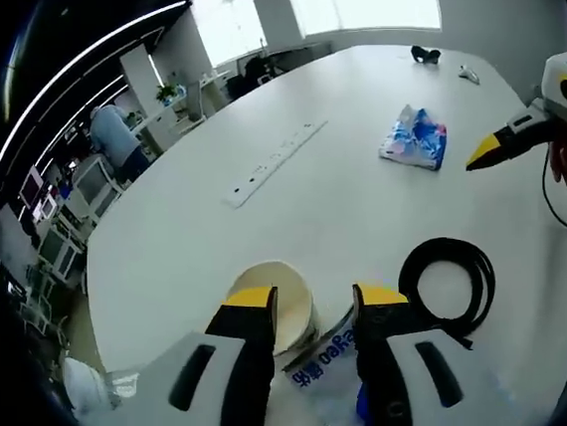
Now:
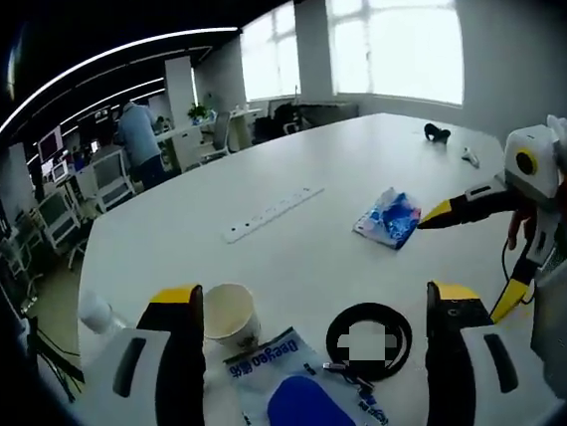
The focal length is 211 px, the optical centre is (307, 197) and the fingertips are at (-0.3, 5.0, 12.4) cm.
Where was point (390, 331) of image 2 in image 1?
[466, 272]
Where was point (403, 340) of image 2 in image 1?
[483, 281]
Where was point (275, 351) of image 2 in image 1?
[346, 337]
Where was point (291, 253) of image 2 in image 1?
[317, 198]
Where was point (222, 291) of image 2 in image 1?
[259, 274]
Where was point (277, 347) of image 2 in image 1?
[347, 331]
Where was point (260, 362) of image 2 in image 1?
[330, 358]
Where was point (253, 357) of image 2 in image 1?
[319, 354]
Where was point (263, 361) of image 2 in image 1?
[333, 356]
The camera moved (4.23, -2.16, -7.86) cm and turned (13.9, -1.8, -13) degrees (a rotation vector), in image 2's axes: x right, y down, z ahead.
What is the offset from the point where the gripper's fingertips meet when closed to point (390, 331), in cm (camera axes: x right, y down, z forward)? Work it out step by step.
Match in image 1: (466, 272)
Lens distortion: too large to triangulate
Depth ≈ 21.6 cm
Right of the camera ≈ 10.7 cm
Down from the camera ≈ 17.3 cm
From the fingertips = (right, down, depth) − fingertips = (10.7, 17.3, 21.6) − (-0.3, 5.0, 12.4) = (11.0, 12.3, 9.2) cm
Between the fingers? no
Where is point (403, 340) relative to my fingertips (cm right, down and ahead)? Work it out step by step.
Match in image 1: (483, 281)
Lens distortion: too large to triangulate
Depth ≈ 19.9 cm
Right of the camera ≈ 12.0 cm
Down from the camera ≈ 18.0 cm
From the fingertips = (right, down, depth) − fingertips = (12.0, 18.0, 19.9) − (-0.3, 5.0, 12.4) = (12.3, 13.0, 7.5) cm
Between the fingers? no
